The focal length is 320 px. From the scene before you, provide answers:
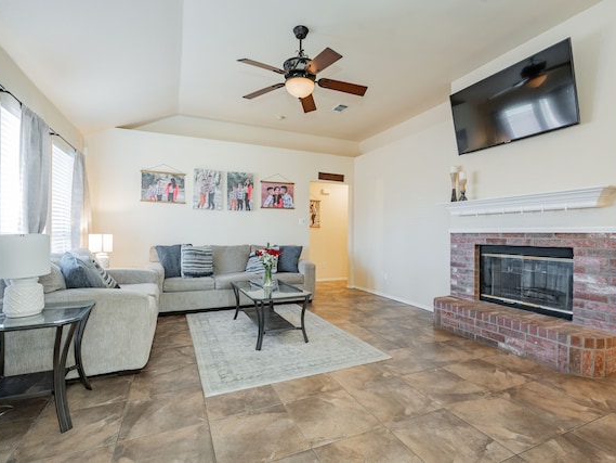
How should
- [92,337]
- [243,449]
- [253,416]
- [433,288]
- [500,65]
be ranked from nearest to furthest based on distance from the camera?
1. [243,449]
2. [253,416]
3. [92,337]
4. [500,65]
5. [433,288]

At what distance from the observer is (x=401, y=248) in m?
5.16

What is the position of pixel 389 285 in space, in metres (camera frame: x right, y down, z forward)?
(1.39, 0.92, 5.42)

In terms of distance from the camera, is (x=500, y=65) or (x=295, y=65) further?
(x=500, y=65)

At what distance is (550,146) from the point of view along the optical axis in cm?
300

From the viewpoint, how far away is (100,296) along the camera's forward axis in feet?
7.77

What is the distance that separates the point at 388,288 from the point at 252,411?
3887mm

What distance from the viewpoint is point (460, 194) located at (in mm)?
3819

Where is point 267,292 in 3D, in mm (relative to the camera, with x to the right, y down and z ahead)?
(-416, 635, 3344)

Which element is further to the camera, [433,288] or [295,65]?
[433,288]

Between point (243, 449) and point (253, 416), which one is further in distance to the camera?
point (253, 416)

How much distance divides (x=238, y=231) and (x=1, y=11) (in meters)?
3.78

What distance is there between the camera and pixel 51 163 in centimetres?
359

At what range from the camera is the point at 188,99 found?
459 cm

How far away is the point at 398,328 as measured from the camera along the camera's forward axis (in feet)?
12.1

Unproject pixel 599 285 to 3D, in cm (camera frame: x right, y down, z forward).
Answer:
(243, 45, 262)

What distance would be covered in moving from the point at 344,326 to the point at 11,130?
364cm

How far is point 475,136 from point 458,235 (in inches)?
46.6

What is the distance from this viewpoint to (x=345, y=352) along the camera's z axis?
2.90 m

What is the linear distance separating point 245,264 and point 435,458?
403 cm

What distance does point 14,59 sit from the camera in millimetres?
2691

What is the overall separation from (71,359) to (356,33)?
358 centimetres

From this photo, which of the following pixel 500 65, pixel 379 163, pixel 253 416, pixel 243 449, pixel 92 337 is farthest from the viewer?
pixel 379 163
